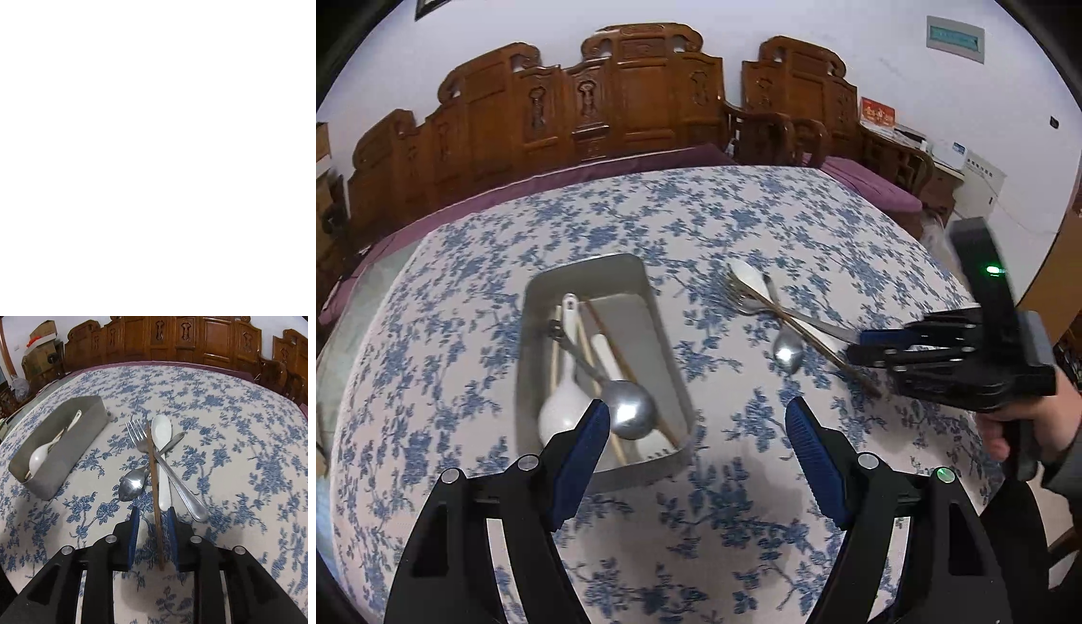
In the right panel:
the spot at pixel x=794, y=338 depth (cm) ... 28.6
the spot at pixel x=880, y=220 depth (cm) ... 51.1
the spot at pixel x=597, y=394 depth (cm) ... 23.7
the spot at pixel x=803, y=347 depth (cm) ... 28.1
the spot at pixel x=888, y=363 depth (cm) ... 17.8
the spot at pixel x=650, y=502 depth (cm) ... 18.3
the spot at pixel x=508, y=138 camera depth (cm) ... 86.2
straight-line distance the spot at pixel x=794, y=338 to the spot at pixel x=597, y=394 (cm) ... 19.5
